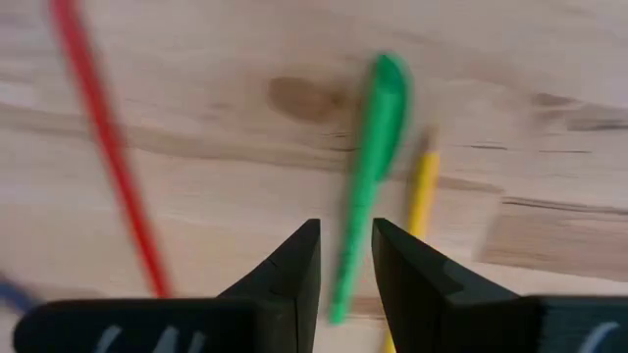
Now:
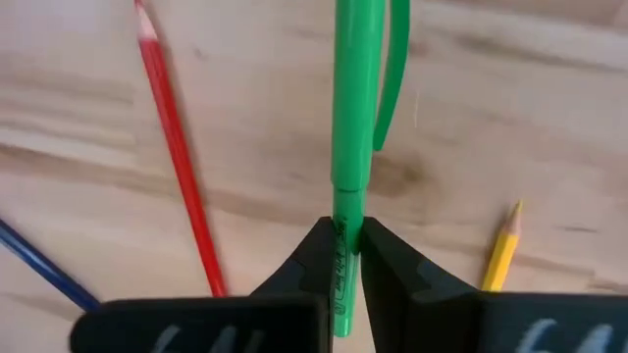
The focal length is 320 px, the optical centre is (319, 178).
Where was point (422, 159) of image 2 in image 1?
[343, 82]
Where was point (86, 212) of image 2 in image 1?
out of view
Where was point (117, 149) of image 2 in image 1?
[14, 84]
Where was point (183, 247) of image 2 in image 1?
[103, 197]
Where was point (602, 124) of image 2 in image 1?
[496, 42]
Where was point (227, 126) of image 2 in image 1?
[142, 52]
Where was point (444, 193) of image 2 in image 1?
[366, 118]
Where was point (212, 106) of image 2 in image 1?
[124, 30]
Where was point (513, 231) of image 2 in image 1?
[431, 152]
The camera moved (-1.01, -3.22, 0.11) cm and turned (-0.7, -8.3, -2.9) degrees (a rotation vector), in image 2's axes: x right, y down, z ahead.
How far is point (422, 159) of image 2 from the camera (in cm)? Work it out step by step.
In image 1: (343, 82)
Lens distortion: small
Corrected for the turn = (343, 82) rotated by (0.7, 8.3, 2.9) degrees = (396, 78)
Shift in y = 78 - 159 = -81 px
Pixels from centre = 78 - 178 = -100 px
Depth = (focal length * move down - pixels from centre * move ahead) / shift = (320 * (-3.22) - (-100) * 0.11) / (-81) = (-1030.4 - (-11)) / (-81) = -1019.4 / (-81) = 12.6 cm
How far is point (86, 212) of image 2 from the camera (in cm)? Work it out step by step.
In image 1: out of view, so can't triangulate
Depth by eye: about 15.8 cm
